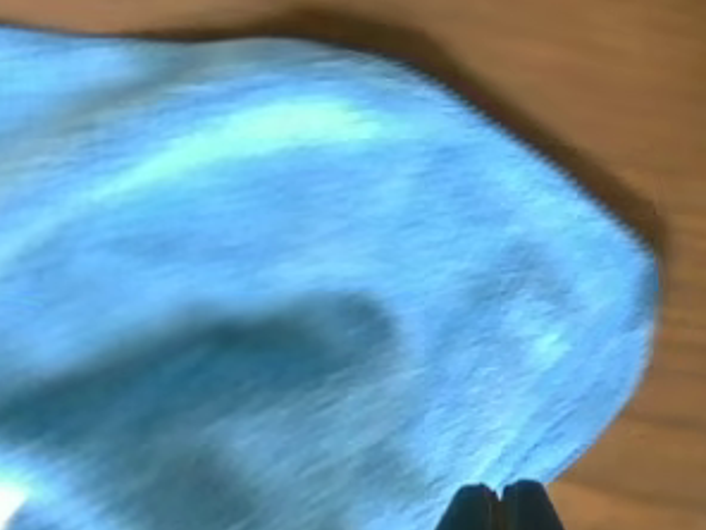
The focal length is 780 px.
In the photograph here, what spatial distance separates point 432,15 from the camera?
0.224 m

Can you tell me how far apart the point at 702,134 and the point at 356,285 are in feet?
0.382

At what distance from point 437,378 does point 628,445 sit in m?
0.072

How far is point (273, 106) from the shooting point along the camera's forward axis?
0.229 meters

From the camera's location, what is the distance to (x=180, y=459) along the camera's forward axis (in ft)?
0.797

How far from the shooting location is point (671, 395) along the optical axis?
245mm

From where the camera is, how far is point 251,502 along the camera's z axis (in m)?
0.244

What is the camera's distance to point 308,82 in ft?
0.751

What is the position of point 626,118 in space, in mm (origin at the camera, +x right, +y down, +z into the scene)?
(83, -45, 226)

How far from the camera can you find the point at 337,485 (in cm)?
24.2

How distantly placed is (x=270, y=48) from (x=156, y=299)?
7.9 centimetres

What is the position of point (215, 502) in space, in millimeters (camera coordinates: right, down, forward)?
(-40, 72, 245)

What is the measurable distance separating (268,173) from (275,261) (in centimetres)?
2.5

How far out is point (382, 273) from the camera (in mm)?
230

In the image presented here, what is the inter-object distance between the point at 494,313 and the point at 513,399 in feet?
0.094

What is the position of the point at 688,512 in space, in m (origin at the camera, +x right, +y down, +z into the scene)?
(0.116, 0.087, 0.254)

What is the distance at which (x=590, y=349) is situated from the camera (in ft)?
0.763

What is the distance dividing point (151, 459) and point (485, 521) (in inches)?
7.15
